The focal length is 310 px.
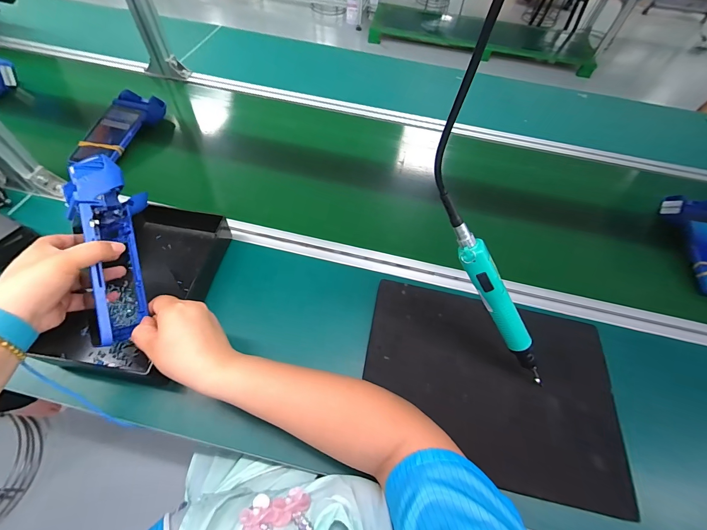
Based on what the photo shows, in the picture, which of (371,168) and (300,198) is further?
(300,198)

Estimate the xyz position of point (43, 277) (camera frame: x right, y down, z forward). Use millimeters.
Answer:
(-303, 12, 307)

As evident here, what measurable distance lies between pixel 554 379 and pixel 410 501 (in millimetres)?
353

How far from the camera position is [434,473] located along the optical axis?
27.2 centimetres

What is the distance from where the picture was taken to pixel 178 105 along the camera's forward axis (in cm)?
86.0

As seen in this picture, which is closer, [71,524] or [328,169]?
[328,169]

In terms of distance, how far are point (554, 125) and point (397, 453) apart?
1.044m

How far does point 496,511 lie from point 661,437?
1.173ft

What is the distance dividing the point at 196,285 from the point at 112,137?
42.7 cm

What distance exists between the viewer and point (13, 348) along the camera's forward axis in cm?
29.6

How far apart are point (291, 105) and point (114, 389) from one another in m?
0.687

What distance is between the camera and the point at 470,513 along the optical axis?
243 mm

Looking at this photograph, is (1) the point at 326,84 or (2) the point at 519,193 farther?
(1) the point at 326,84

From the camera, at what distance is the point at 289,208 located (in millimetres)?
914

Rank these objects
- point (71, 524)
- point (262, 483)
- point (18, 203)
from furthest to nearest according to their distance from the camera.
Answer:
point (71, 524), point (18, 203), point (262, 483)

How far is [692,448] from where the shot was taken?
0.380 meters

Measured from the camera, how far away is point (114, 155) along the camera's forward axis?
62.0cm

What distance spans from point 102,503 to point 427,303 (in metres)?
1.271

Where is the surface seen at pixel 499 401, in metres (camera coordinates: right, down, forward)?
(0.209, 0.194, 0.446)

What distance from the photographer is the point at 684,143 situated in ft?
2.723

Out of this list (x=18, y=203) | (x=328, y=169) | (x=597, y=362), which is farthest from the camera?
(x=328, y=169)

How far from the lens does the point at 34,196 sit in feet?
1.884

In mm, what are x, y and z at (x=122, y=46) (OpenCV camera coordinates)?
(-820, -779, 1114)
